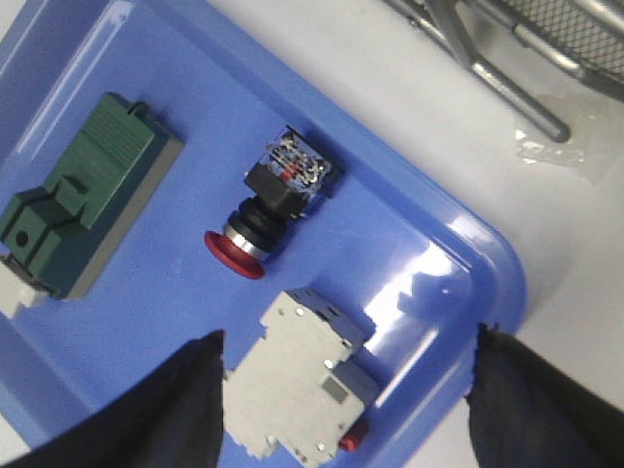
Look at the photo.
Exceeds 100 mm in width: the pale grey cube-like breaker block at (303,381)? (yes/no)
no
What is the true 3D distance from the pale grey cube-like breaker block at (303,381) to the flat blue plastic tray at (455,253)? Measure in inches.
About 3.9 in apart.
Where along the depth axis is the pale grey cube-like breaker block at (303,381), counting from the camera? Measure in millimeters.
Estimated at 268 mm.
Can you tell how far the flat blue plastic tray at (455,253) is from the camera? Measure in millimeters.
The camera is 279 mm from the flat blue plastic tray at (455,253).
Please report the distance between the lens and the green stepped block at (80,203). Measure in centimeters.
Around 31.3 cm.
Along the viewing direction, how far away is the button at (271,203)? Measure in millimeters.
Maybe 281 mm.
